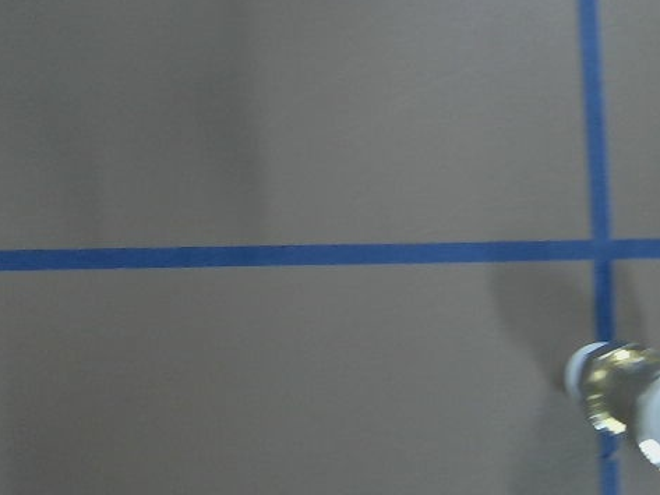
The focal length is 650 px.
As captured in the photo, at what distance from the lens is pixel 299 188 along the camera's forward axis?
0.313 m

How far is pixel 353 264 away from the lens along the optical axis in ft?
1.032

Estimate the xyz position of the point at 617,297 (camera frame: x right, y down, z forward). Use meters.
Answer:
(0.142, 0.025, 0.316)

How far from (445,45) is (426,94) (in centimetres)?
2.5

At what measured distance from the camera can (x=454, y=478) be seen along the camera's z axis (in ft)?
1.051

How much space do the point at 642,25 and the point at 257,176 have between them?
201 mm

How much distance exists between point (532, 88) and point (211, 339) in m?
0.198

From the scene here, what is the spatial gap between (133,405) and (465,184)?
19.3 cm

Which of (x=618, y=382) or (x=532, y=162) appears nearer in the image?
(x=618, y=382)

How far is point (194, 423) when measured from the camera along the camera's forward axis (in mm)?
319

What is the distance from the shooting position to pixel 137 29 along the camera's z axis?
30.8 cm

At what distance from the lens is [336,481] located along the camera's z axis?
320mm

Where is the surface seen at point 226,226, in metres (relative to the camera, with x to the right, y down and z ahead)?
(-0.050, -0.010, 0.314)

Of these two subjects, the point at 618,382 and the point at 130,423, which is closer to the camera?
the point at 618,382

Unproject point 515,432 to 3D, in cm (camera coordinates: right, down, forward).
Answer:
(9.1, 9.1, 31.9)

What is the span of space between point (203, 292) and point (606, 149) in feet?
0.683

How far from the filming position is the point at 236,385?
318 millimetres

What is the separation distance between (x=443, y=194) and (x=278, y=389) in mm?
124

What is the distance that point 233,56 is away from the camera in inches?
12.17

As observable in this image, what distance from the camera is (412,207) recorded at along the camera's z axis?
0.313m
